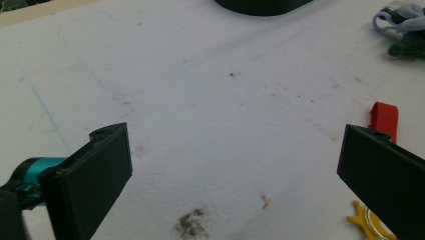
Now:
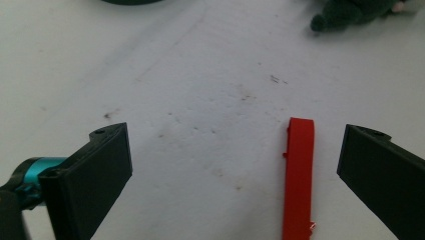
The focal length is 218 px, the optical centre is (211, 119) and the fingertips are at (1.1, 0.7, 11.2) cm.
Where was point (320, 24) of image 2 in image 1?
[398, 49]
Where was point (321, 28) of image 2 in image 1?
[397, 53]
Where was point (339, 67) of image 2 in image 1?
[411, 83]
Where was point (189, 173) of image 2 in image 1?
[295, 122]
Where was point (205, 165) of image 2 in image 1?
[308, 119]
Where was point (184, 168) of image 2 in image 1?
[292, 118]
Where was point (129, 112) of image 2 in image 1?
[248, 76]
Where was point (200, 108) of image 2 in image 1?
[302, 85]
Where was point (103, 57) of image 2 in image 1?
[227, 40]
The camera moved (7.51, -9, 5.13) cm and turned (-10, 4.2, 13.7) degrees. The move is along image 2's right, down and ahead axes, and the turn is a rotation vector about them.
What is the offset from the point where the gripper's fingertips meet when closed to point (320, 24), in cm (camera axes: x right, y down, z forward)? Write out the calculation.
In image 1: (398, 49)
Lens distortion: small
With the camera's turn undone = (398, 49) rotated by (10, -4.2, -13.7) degrees = (361, -34)
Shift in y = -34 − 24 = -58 px
Pixels from centre = -34 − 119 = -153 px
Depth = (focal length × move down − pixels from centre × move ahead) / shift = (218 × (-9) − (-153) × 5.13) / (-58) = (-1962 − (-784.89)) / (-58) = -1177.11 / (-58) = 20.3 cm
Right of the camera ≈ 10.3 cm
Down from the camera ≈ -9.0 cm
Offset = (right, down, depth) − fingertips = (10.3, -9.0, 20.3) − (1.1, 0.7, 11.2) = (9.2, -9.7, 9.1) cm
Between the fingers? no
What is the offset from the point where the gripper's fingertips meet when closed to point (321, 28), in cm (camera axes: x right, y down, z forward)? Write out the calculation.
In image 1: (397, 53)
Lens distortion: small
With the camera's turn undone = (397, 53) rotated by (10, -4.2, -13.7) degrees = (360, -29)
Shift in y = -29 − 28 = -57 px
Pixels from centre = -29 − 119 = -148 px
Depth = (focal length × move down − pixels from centre × move ahead) / shift = (218 × (-9) − (-148) × 5.13) / (-57) = (-1962 − (-759.24)) / (-57) = -1202.76 / (-57) = 21.1 cm
Right of the camera ≈ 10.8 cm
Down from the camera ≈ -8.9 cm
Offset = (right, down, depth) − fingertips = (10.8, -8.9, 21.1) − (1.1, 0.7, 11.2) = (9.7, -9.6, 9.9) cm
Between the fingers? no
